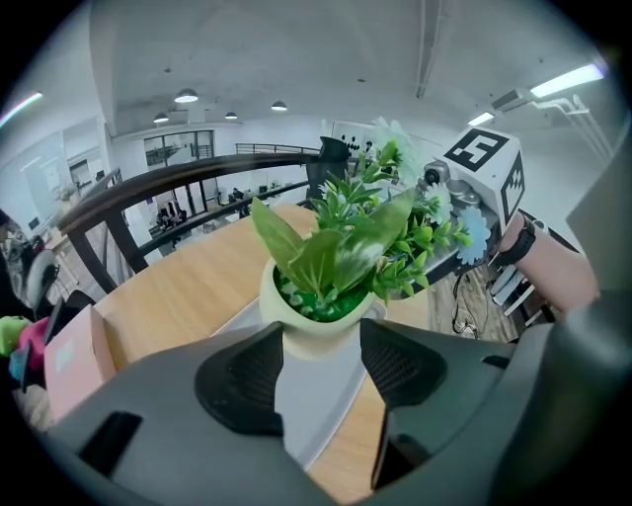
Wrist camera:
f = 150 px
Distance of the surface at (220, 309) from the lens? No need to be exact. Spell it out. Thirty centimetres
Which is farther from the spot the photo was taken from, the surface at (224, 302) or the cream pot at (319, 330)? The surface at (224, 302)
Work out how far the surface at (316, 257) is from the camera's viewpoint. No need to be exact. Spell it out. Eight centimetres
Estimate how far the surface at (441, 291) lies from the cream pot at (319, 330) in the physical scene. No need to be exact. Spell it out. Two hundred twenty-eight centimetres
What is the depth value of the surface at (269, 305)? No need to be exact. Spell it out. Nine centimetres
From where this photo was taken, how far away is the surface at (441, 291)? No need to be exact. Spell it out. One hundred sixty centimetres
